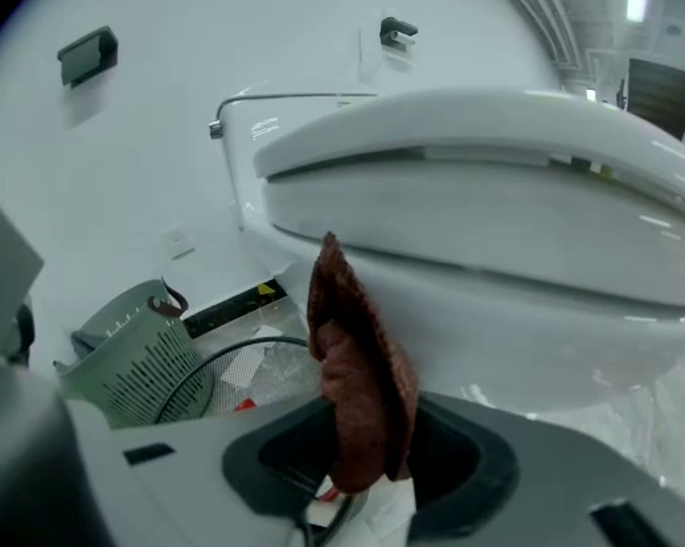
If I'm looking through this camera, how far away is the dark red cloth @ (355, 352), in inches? 3.5 in
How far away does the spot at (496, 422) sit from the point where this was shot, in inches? 2.0 in
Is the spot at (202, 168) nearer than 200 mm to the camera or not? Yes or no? no
